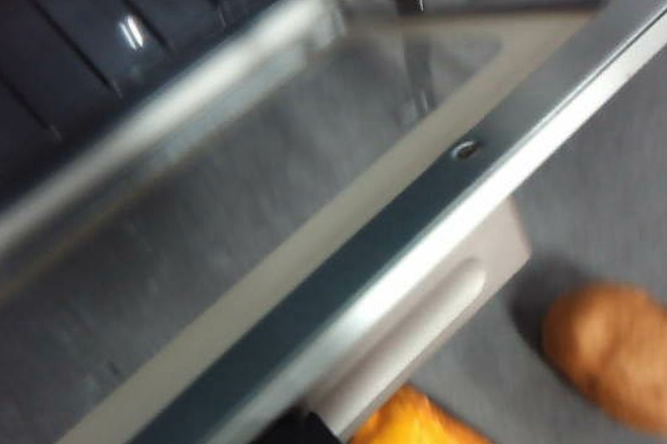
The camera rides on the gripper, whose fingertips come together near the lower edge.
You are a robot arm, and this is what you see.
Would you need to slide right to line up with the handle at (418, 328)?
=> Yes
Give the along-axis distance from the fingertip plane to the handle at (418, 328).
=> 0.021 m
